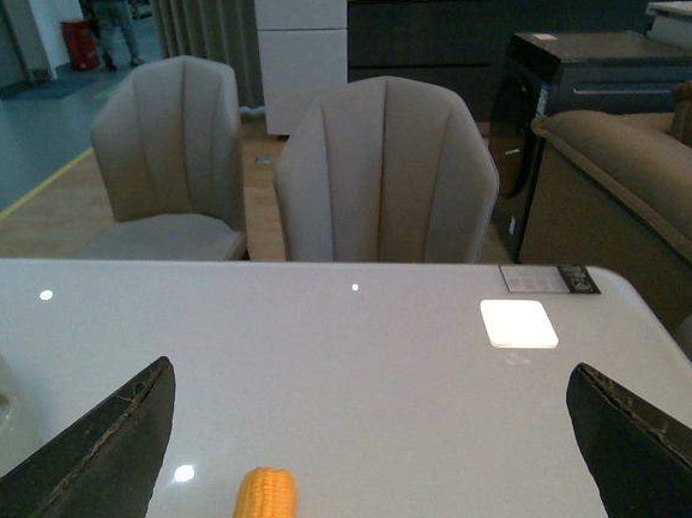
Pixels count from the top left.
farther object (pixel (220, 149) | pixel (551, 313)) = pixel (220, 149)
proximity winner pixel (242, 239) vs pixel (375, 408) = pixel (375, 408)
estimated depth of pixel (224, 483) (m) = 0.436
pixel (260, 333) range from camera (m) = 0.641
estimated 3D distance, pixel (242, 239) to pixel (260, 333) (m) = 0.800
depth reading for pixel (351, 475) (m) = 0.453
